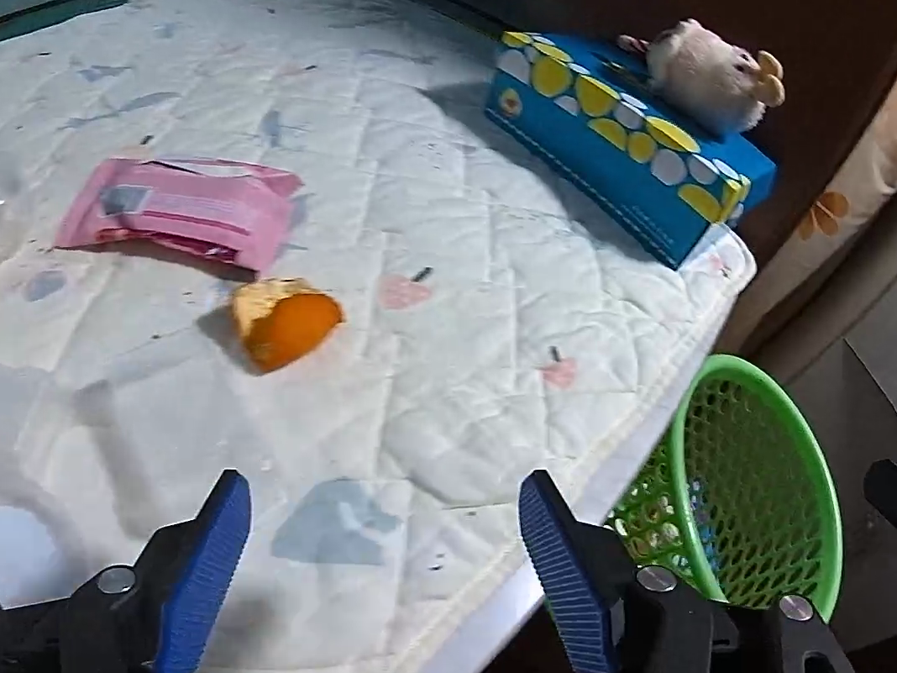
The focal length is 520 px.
(1) Is the left half of the image free of the crumpled pink wrapper?
Solution: No.
(2) The orange peel would vanish from the frame earliest under a pan in which direction, right or left?
Solution: Right.
(3) If the orange peel gets towed away from the middle of the image, which side goes last, right or left?
Solution: Right.
(4) To slide the crumpled pink wrapper to the horizontal centre of the photo, which way should it move, left or right?
Solution: Right.
